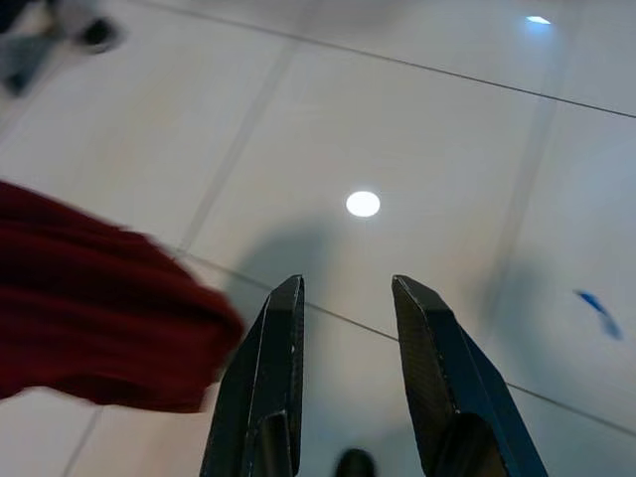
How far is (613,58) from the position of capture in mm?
826

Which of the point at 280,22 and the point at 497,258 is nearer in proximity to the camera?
the point at 497,258

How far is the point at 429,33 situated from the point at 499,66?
0.561 feet

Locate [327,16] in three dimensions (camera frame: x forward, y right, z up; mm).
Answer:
(971, 27, 526)

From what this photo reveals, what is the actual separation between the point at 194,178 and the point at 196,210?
7.5cm

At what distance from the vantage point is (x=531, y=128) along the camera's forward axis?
2.641ft

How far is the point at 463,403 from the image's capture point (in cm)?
6.8

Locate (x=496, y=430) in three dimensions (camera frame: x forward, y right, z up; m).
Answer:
(0.064, 0.029, -0.031)

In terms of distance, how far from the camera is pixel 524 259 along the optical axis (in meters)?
0.734

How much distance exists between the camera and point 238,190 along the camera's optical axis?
85.1 cm

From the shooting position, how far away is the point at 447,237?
76.6 centimetres

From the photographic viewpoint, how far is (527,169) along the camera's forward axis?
2.567ft

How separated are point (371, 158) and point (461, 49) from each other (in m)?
0.327

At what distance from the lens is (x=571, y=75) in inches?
32.59

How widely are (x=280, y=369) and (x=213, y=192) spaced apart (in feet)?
2.694

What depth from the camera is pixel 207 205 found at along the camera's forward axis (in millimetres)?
850

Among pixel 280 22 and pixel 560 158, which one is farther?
pixel 280 22

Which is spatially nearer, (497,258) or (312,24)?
(497,258)

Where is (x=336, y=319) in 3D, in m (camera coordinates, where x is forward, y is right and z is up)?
(0.739, 0.037, -0.153)
